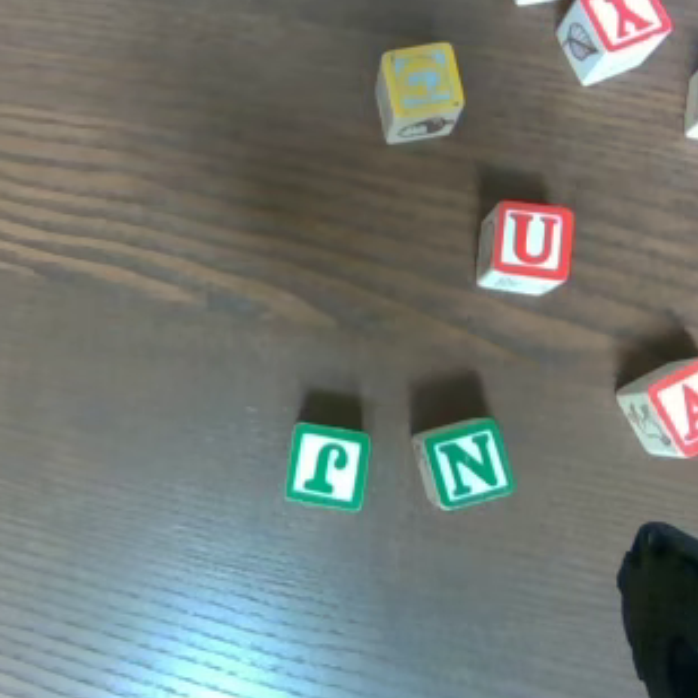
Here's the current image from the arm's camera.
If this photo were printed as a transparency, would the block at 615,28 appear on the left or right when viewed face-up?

Right

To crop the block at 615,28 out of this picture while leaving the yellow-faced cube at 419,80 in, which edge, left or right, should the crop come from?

Right

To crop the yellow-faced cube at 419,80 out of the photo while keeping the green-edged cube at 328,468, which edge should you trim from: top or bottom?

Top

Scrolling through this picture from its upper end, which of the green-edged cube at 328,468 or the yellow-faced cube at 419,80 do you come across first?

The yellow-faced cube

